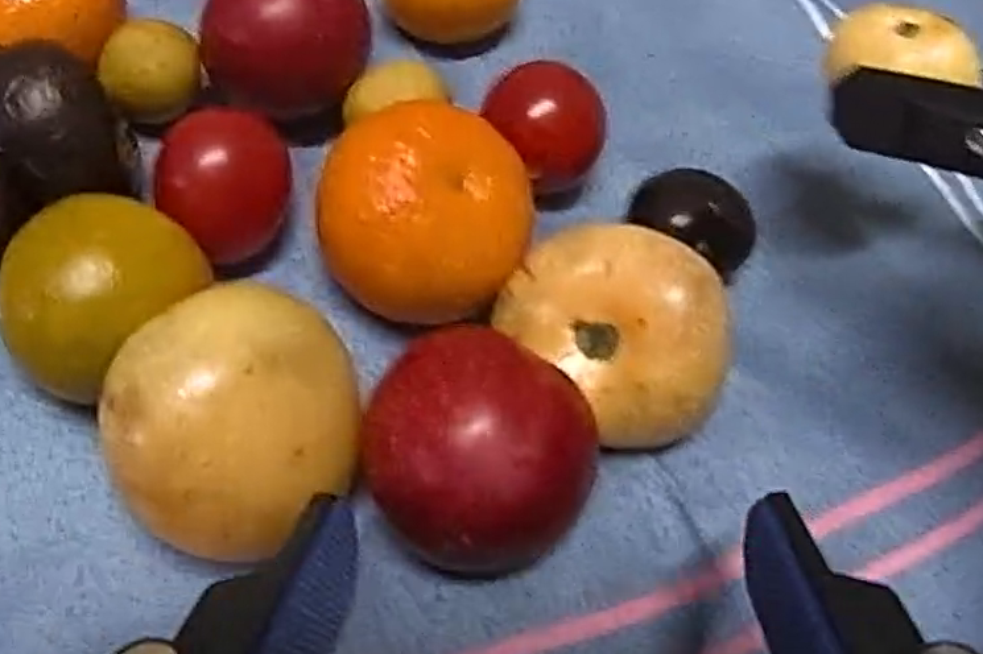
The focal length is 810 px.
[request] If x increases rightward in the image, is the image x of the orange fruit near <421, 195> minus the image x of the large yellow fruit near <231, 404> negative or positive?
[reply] positive
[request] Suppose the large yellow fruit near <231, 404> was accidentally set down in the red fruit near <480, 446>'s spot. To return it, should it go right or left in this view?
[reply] left
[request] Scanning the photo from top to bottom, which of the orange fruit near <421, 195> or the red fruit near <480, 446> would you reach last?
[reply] the red fruit
